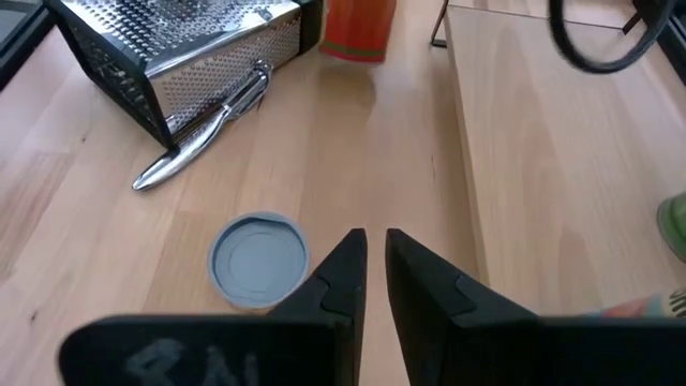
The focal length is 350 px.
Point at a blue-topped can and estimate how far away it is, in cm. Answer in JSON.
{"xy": [259, 261], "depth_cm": 23.0}
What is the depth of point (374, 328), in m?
0.240
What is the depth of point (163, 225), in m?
0.262
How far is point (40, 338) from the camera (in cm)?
21.6
